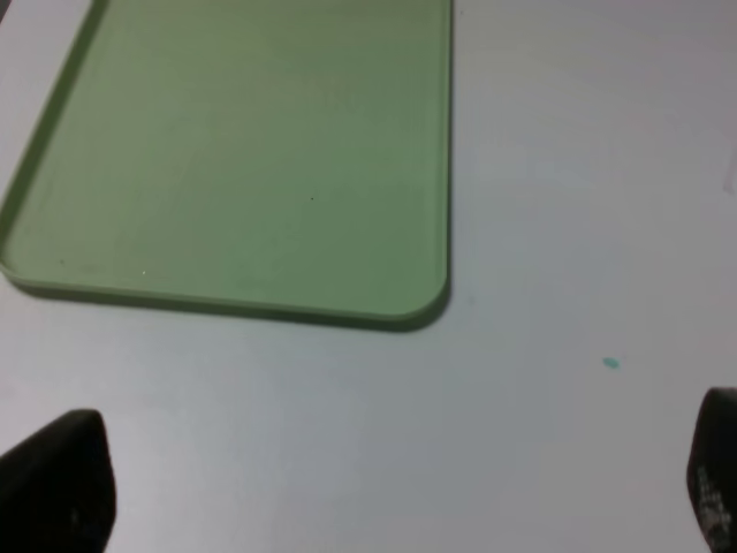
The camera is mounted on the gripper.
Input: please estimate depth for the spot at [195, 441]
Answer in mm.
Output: 356 mm
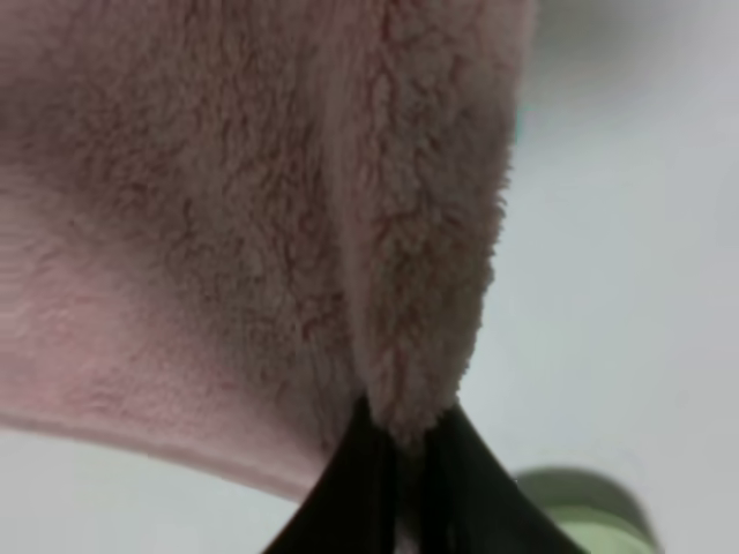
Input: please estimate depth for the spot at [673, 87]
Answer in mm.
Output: 158 mm
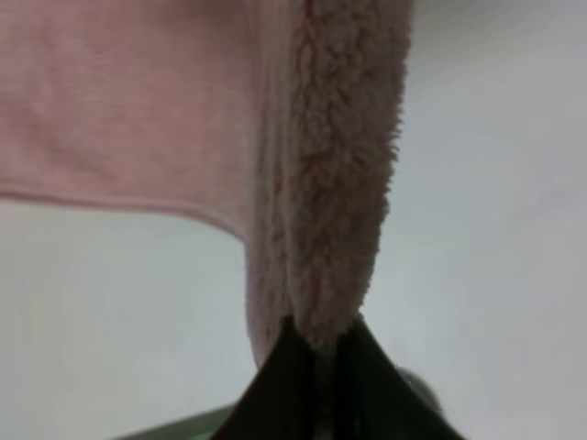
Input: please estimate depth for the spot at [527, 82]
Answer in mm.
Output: 237 mm
